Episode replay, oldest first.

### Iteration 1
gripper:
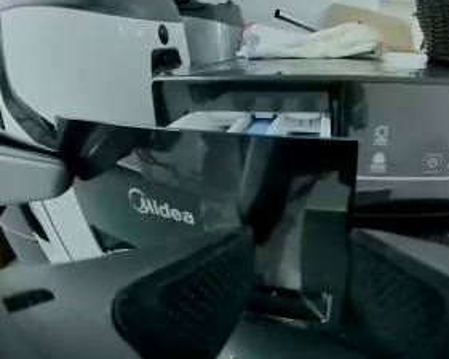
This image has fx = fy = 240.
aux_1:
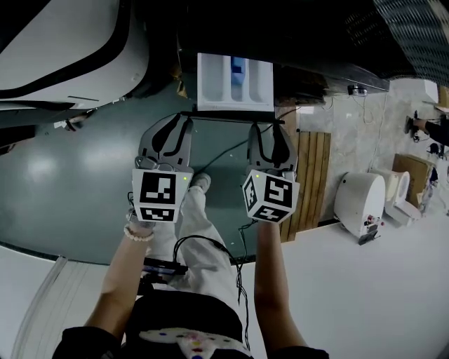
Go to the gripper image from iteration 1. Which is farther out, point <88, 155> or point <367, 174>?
As for point <88, 155> and point <367, 174>, the farther away is point <367, 174>.

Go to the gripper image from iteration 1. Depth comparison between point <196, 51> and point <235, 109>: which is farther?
Out of point <196, 51> and point <235, 109>, the one further from the camera is point <196, 51>.


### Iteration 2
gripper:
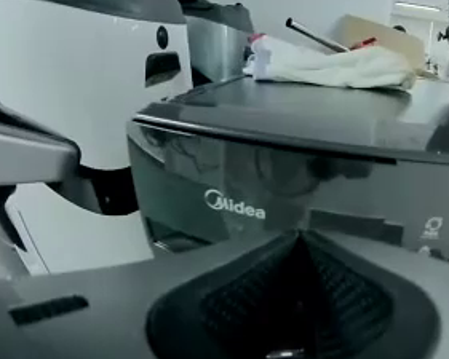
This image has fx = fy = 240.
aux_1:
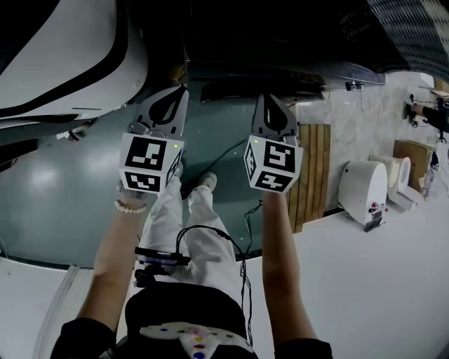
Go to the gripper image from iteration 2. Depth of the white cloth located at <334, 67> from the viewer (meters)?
Judging by eye, the white cloth located at <334, 67> is 0.320 m from the camera.

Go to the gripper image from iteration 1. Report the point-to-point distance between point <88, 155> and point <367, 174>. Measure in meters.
A string stretched from point <88, 155> to point <367, 174> would measure 0.220 m.

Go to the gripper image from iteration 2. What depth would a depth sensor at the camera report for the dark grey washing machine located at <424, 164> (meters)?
The image puts the dark grey washing machine located at <424, 164> at a depth of 0.112 m.

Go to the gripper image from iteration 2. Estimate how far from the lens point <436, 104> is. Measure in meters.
From where the picture was taken, point <436, 104> is about 0.215 m away.

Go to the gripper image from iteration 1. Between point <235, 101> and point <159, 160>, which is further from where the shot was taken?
Of the two, point <159, 160> and point <235, 101>, the farther is point <235, 101>.

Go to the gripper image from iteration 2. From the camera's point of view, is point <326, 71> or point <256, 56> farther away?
Between point <256, 56> and point <326, 71>, the greater distance from the camera belongs to point <256, 56>.

